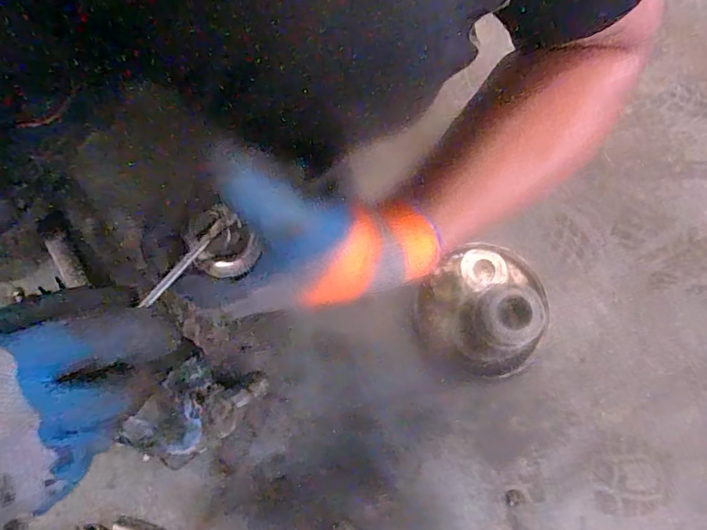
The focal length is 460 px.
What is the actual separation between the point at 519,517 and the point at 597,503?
0.09 m

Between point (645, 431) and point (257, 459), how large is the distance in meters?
0.44

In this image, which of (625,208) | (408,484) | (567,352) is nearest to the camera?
(408,484)

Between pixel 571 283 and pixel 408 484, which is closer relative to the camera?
pixel 408 484

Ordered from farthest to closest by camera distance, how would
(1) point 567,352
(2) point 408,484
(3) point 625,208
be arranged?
(3) point 625,208, (1) point 567,352, (2) point 408,484

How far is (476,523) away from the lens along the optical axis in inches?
19.80

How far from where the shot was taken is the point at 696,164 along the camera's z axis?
0.65 m

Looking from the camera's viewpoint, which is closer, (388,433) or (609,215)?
(388,433)

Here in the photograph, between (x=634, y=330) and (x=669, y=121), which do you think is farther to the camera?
(x=669, y=121)

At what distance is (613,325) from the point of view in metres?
0.56

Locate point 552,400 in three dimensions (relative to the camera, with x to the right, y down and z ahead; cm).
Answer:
(23.0, 15.7, 53.9)

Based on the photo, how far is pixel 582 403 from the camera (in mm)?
541

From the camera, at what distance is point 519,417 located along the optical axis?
53.1 centimetres

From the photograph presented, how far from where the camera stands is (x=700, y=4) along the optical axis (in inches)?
28.72

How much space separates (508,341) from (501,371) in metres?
0.05

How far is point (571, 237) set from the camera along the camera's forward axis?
59.2cm

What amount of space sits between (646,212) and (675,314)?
13.8 cm

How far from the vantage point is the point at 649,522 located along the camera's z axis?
1.661 ft

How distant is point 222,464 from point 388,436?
0.601ft

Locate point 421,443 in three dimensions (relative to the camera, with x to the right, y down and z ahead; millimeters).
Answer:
(76, 199, 519)

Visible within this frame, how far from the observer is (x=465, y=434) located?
523mm

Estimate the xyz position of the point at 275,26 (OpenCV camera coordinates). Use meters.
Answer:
(-0.045, -0.138, 0.265)

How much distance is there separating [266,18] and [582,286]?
48.8 cm
